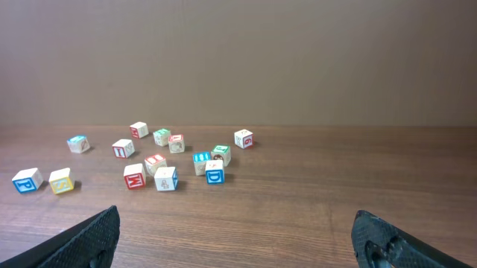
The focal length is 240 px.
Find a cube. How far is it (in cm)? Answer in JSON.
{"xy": [27, 181], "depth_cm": 42.7}
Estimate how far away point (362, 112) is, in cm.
58.3
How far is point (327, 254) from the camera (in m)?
0.284
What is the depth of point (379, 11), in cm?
48.5
